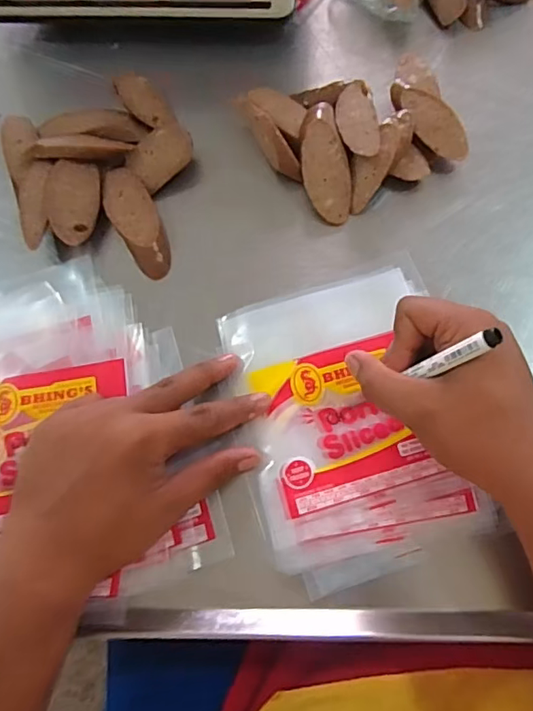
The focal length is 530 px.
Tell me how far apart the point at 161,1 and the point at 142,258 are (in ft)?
0.873

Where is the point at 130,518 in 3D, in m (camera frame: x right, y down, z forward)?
(-0.083, 0.100, 0.343)

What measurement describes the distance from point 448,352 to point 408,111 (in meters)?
0.256

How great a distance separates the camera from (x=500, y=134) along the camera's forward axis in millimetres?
453

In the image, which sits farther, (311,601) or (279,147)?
(279,147)

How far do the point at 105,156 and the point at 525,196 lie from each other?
371mm

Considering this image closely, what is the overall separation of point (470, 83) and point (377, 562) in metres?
0.447

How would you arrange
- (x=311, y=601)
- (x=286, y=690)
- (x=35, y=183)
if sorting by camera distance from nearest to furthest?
(x=311, y=601) < (x=286, y=690) < (x=35, y=183)

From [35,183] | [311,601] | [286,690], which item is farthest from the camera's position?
[35,183]

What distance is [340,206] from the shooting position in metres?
0.442

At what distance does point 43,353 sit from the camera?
16.91 inches

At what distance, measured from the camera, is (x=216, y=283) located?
17.50 inches

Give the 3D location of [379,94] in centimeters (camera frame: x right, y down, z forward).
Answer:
(11.1, -25.6, 49.2)

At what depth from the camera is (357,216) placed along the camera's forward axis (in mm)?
446

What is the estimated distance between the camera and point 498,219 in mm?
434

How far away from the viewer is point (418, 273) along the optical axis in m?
0.422

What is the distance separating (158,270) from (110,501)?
7.68 inches

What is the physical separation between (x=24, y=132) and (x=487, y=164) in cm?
42.7

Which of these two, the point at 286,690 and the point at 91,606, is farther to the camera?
the point at 286,690

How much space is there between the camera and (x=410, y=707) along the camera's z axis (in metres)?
0.389

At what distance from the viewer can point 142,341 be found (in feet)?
1.400

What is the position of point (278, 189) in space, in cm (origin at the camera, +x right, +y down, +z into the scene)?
(1.2, -15.2, 46.9)
